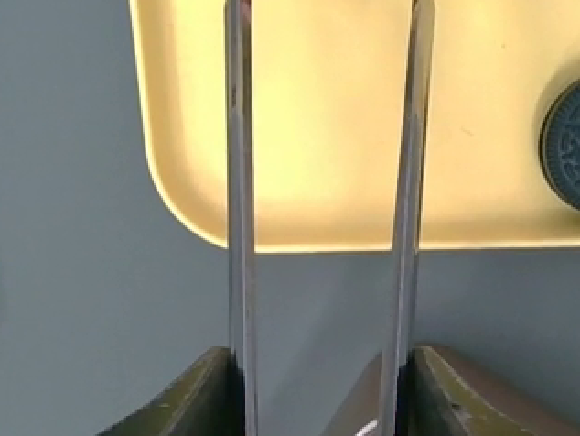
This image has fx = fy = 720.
Could you work out the distance between the surface at <35, 381> and the surface at <476, 356> in centimeters?
Answer:
17 cm.
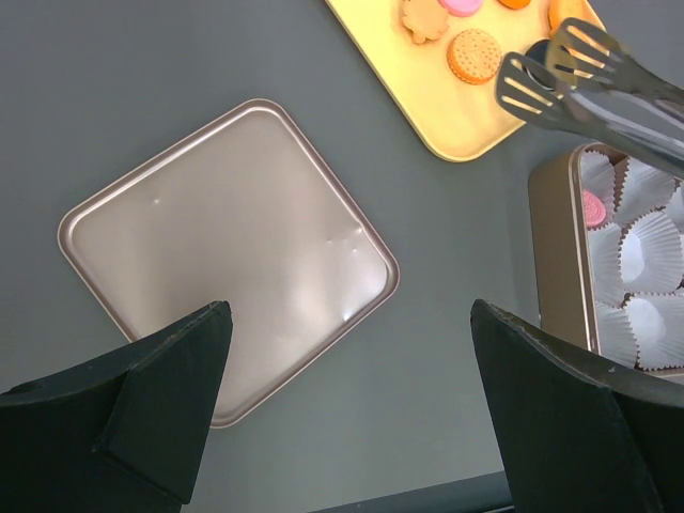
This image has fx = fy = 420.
Could you work out the distance between the surface at <325, 32> and the surface at <325, 480> in centimeters?
Answer:
36 cm.
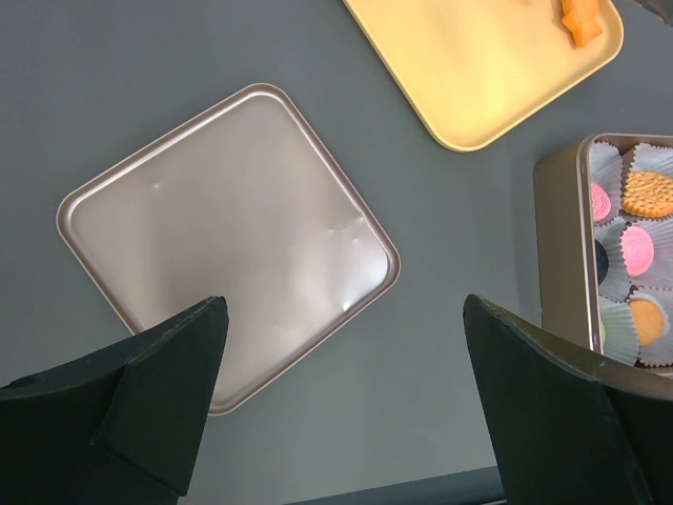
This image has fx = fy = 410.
Could you work out the distance between the surface at <420, 249> and the surface at <507, 302> in centimeters?
Answer:
9 cm.
